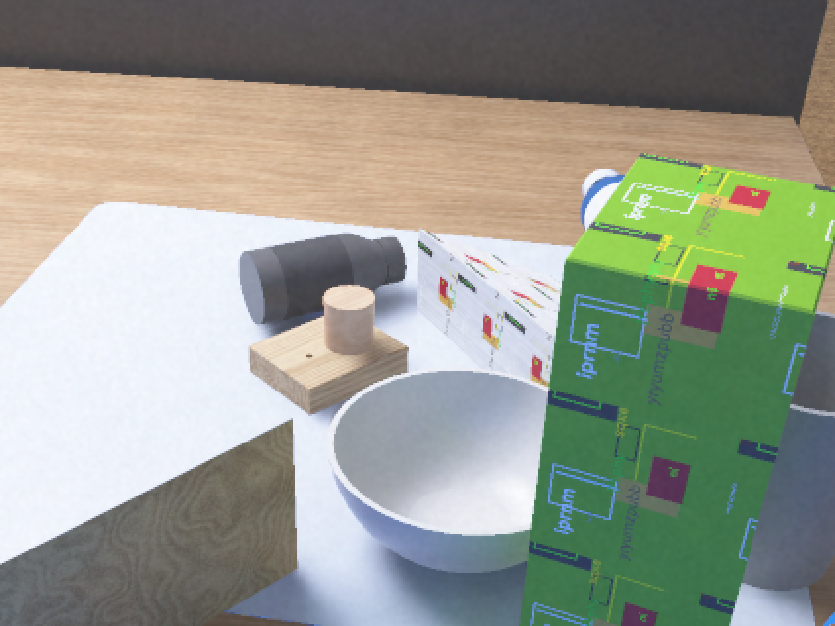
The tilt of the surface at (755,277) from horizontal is 0 deg.
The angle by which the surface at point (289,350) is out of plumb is 90 deg.
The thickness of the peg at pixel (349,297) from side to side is 29 millimetres.
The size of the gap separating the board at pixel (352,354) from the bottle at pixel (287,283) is 13 millimetres.
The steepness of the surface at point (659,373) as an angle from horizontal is 90 deg.
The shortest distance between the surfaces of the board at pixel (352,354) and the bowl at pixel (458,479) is 63 millimetres.
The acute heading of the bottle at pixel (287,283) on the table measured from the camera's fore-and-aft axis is 62 deg.
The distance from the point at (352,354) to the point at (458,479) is 113 millimetres.
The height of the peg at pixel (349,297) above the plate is 30 millimetres.
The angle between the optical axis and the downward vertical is 60 deg.
